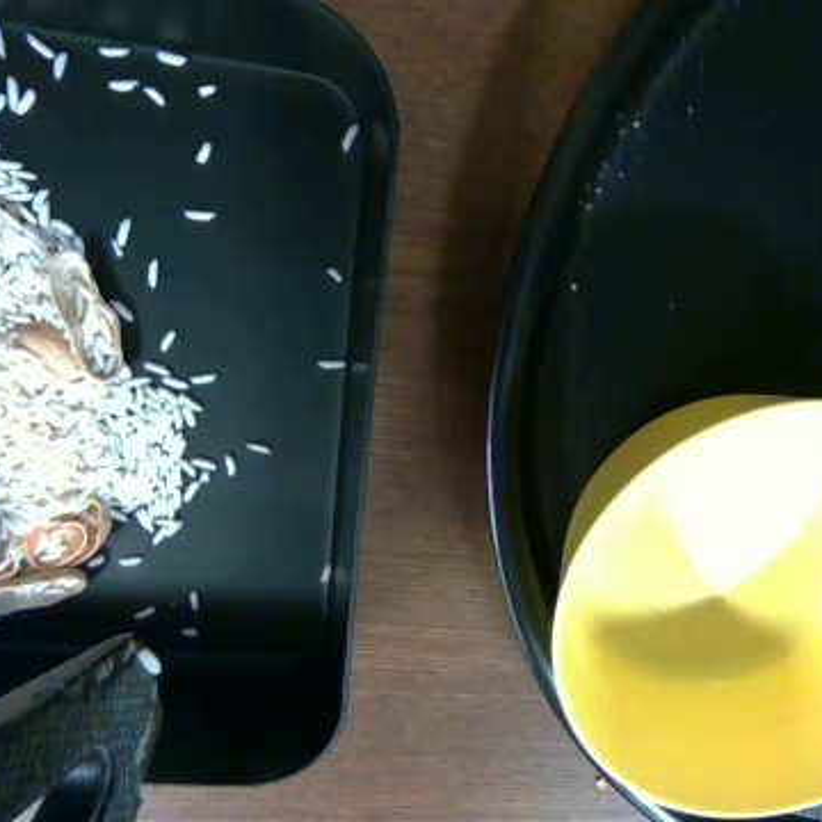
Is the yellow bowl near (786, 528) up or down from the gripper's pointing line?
Go down.
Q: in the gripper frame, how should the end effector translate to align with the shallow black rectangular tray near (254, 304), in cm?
About 6.9 cm left and 1.2 cm up.
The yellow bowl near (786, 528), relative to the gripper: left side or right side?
right
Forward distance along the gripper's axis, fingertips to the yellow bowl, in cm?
Around 11.2 cm forward.
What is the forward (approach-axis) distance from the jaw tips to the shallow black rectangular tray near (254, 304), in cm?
Close to 11.6 cm.
